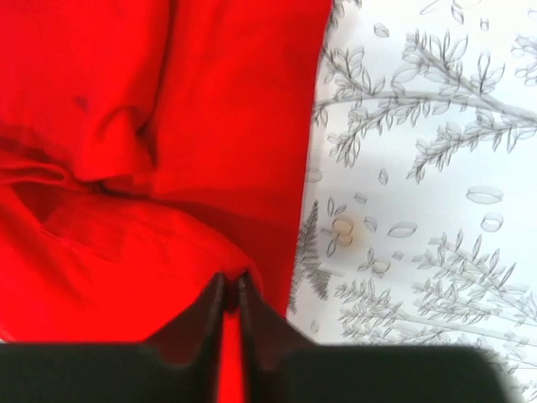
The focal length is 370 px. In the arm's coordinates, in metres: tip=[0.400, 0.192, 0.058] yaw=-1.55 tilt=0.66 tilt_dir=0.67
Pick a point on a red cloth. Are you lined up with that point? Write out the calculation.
Red cloth: pixel (125, 163)
Where the gripper would land if lowered straight down: (263, 248)
Offset right in the image ≈ -0.054 m
Offset up in the image ≈ 0.042 m
Image right, in the arm's axes = (cos(yaw), sin(yaw)) = (cos(-1.55), sin(-1.55)) = (0.021, -1.000)
Image up, in the arm's axes = (-sin(yaw), cos(yaw)) = (1.000, 0.021)
Move = offset right × image right + offset up × image up = -0.054 × (0.021, -1.000) + 0.042 × (1.000, 0.021) = (0.041, 0.055) m
Goal = tip + move = (0.400, 0.192) + (0.041, 0.055) = (0.441, 0.247) m
Length of the move = √(0.041² + 0.055²) = 0.069 m
Lined up (within 0.02 m)? 0.069 ≥ 0.02, so no
